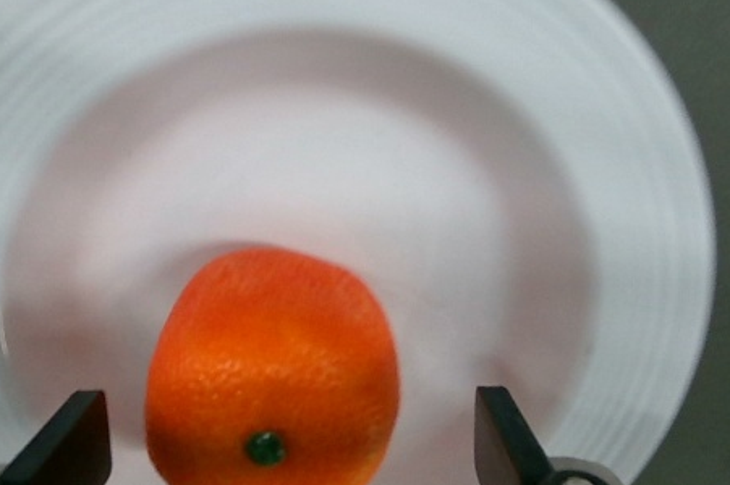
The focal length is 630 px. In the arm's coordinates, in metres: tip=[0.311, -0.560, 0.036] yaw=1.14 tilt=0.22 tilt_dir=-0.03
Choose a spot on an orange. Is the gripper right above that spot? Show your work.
Orange: pixel (272, 396)
Where the gripper would land: (294, 429)
Error right in the picture ≈ -0.005 m
Error up in the picture ≈ 0.024 m
Picture right, in the arm's axes = (cos(yaw), sin(yaw)) = (cos(1.14), sin(1.14)) = (0.418, 0.909)
Picture up, in the arm's axes = (-sin(yaw), cos(yaw)) = (-0.909, 0.418)
Move = error right · picture right + error up · picture up = -0.005 · (0.418, 0.909) + 0.024 · (-0.909, 0.418) = (-0.024, 0.005) m
Target = tip + move = (0.311, -0.560) + (-0.024, 0.005) = (0.287, -0.555) m
Distance to move = √((-0.024)² + 0.005²) = 0.025 m
Lined up (within 0.02 m)? 0.025 ≥ 0.02, so no
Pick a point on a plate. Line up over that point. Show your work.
Plate: pixel (345, 71)
Where the gripper would land: (294, 429)
Error right in the picture ≈ 0.018 m
Error up in the picture ≈ 0.090 m
Picture right, in the arm's axes = (cos(yaw), sin(yaw)) = (cos(1.14), sin(1.14)) = (0.418, 0.909)
Picture up, in the arm's axes = (-sin(yaw), cos(yaw)) = (-0.909, 0.418)
Move = error right · picture right + error up · picture up = 0.018 · (0.418, 0.909) + 0.090 · (-0.909, 0.418) = (-0.074, 0.054) m
Target = tip + move = (0.311, -0.560) + (-0.074, 0.054) = (0.237, -0.506) m
Distance to move = √((-0.074)² + 0.054²) = 0.092 m
Lined up already (within 0.02 m)? 0.092 ≥ 0.02, so no
